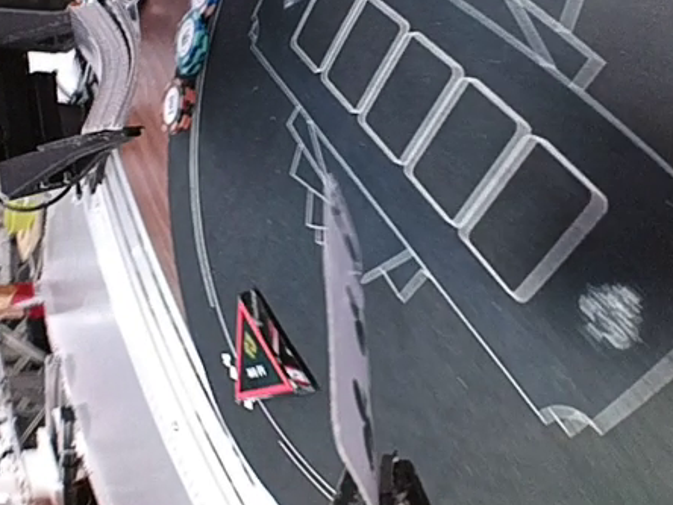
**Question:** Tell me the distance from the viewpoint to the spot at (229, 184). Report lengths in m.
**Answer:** 0.305m, roughly.

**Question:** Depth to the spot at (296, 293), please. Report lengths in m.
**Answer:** Close to 0.257m.

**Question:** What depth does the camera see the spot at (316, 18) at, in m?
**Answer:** Around 0.237m.

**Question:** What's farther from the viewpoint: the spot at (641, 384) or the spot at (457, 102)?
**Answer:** Farther: the spot at (457, 102)

